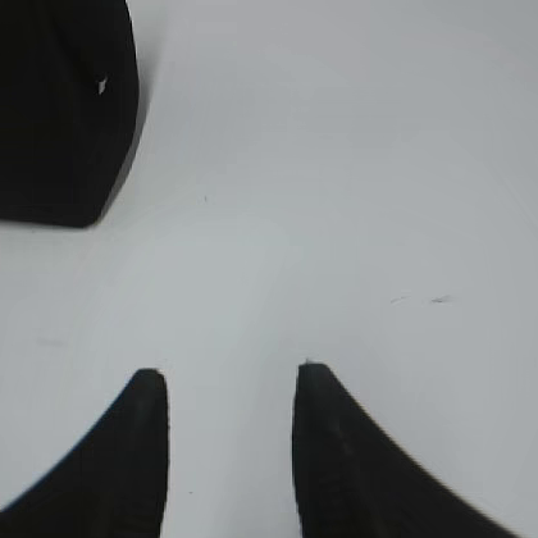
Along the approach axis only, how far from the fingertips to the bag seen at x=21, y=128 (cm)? 28.6
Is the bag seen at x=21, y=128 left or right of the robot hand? left
